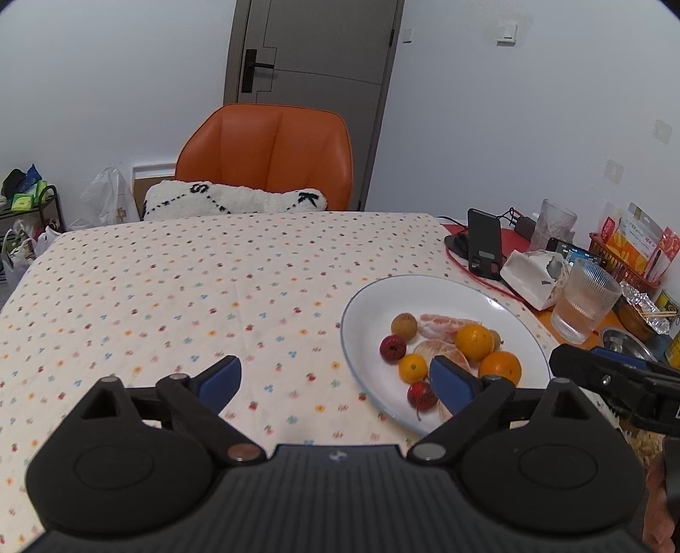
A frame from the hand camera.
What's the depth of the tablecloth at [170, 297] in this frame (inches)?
about 12.2 in

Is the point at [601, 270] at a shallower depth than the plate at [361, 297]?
no

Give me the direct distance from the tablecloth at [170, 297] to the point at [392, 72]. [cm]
about 173.9 cm

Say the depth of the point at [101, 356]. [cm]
about 22.7 cm

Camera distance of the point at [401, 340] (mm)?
about 273 mm

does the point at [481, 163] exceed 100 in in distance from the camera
no

